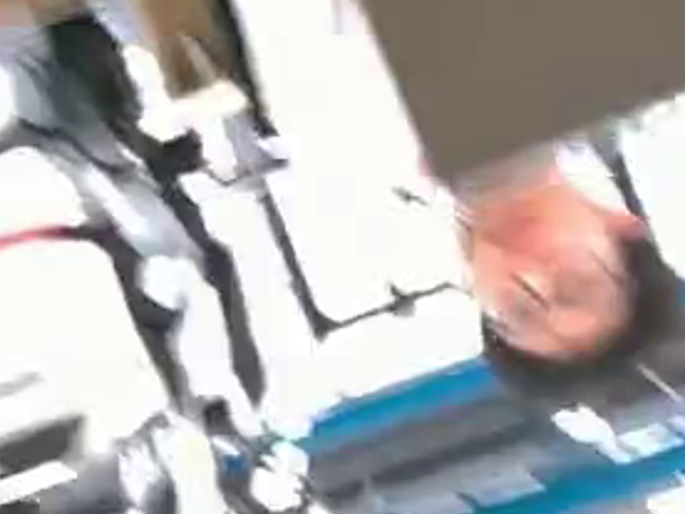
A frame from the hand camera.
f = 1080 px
Distance of the point at x=554, y=510 relative to the point at x=420, y=112 (m)? No need to be exact. Leave out the unit.
4.4
Please tell me the depth of the point at x=465, y=110 as seen from the camera. [m] No need to be exact. Leave out the unit.
0.3
What's the camera's distance to the point at x=554, y=510 (m)? No need to be exact. Leave out the unit.
4.5
is the point at x=420, y=112 closer than 0.19 meters to the camera
Reply YES or NO.
NO
